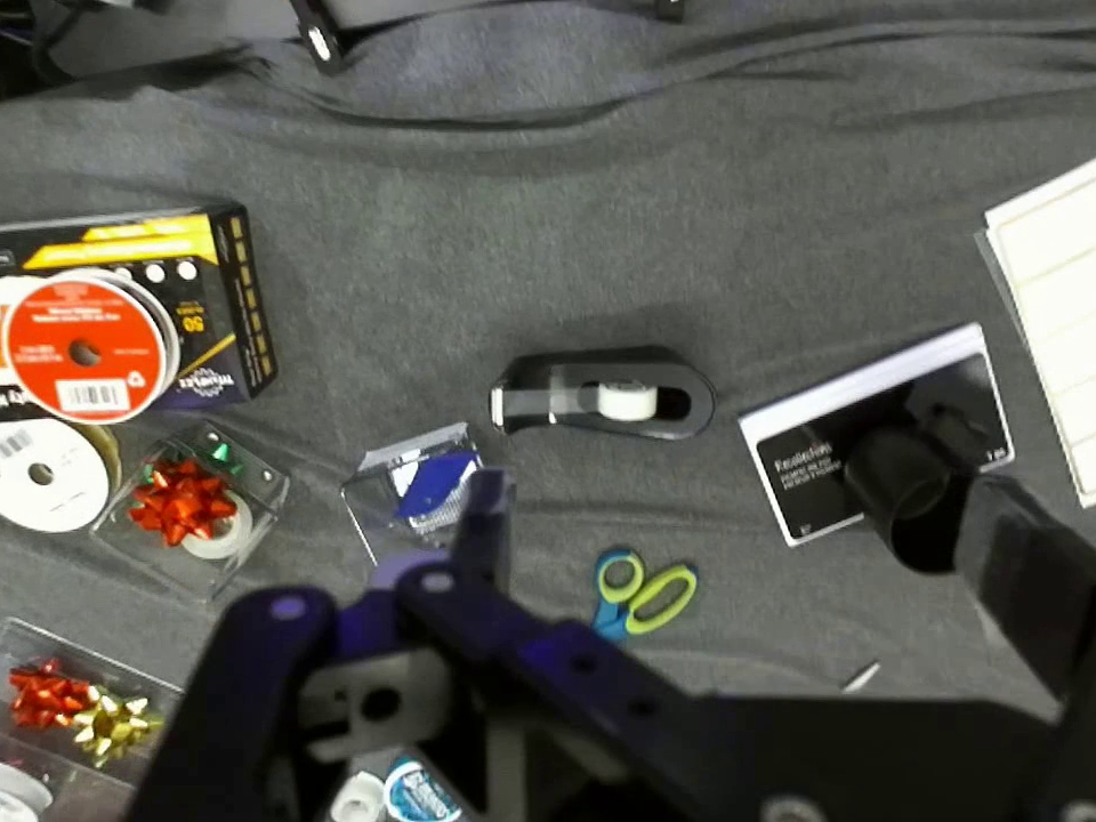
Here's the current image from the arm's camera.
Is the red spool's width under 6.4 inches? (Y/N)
Y.
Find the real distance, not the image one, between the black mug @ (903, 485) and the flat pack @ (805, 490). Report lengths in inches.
4.1
